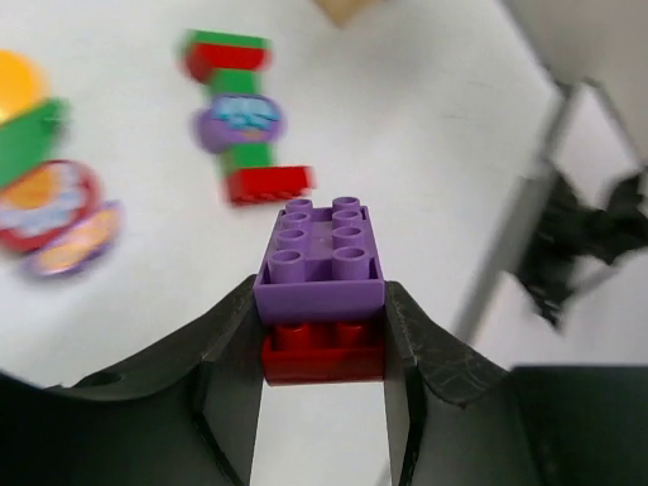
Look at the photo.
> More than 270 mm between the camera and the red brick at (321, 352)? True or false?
False.
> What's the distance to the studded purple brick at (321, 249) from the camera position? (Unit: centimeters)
14.3 cm.
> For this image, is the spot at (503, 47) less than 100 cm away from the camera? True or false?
True.
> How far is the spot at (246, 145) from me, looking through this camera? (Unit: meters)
0.375 m.
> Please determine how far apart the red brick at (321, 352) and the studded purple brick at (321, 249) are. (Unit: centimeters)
3.1 cm.
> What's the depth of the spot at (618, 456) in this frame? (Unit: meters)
0.030 m.
